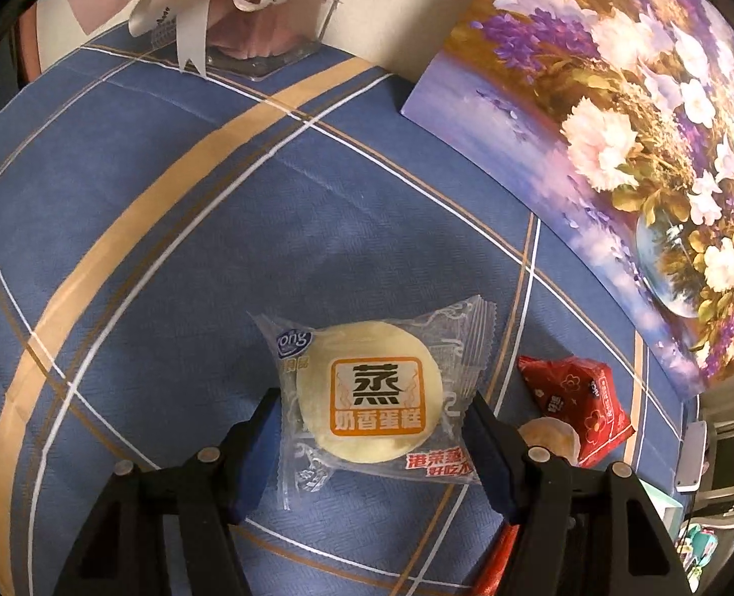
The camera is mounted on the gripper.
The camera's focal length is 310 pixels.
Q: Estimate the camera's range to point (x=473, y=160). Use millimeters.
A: 237 mm
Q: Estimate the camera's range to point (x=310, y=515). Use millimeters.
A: 110 mm
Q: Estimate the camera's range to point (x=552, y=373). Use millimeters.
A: 163 mm
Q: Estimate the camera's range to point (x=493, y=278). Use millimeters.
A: 195 mm
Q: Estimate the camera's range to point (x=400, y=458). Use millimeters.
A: 92 mm
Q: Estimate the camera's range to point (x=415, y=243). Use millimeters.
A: 183 mm
